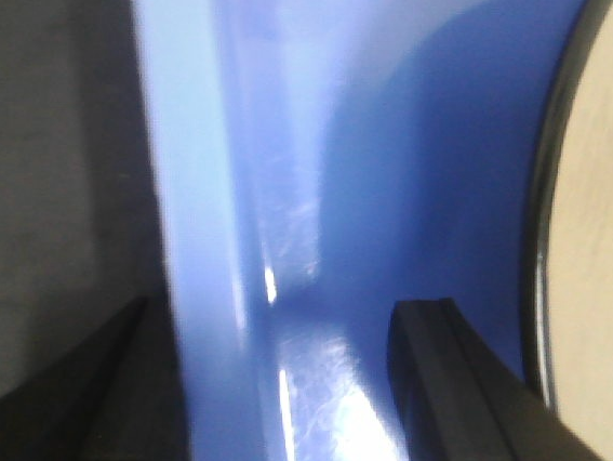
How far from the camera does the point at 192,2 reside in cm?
10.8

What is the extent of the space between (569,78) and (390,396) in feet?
0.314

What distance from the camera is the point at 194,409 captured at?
4.09 inches

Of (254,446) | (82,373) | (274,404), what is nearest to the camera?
(82,373)

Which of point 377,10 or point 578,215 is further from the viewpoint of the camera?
point 377,10

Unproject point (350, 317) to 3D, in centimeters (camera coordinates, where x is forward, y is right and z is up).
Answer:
(15.3, 1.2, -2.5)

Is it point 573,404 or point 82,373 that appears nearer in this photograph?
point 82,373

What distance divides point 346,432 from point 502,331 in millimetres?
54

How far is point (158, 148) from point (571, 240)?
0.097m

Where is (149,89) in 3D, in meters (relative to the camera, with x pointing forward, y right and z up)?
(0.107, -0.032, 0.029)

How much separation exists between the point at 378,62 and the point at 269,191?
4.8cm

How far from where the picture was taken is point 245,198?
15.1 cm

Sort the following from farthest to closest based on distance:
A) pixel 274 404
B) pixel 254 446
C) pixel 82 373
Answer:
pixel 274 404 → pixel 254 446 → pixel 82 373

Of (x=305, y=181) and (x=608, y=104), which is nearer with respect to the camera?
(x=608, y=104)

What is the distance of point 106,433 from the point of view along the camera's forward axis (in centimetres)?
7.7

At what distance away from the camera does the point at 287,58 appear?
0.151 m

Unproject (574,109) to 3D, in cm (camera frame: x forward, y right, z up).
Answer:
(11.0, 5.4, 2.5)

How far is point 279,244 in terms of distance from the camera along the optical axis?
15.2 centimetres

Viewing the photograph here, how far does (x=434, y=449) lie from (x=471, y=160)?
101 millimetres

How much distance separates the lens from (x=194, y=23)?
0.108m

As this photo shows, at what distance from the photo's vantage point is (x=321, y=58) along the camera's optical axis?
0.492 ft

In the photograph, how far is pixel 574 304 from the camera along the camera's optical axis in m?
0.129

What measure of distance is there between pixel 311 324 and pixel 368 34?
0.274 ft
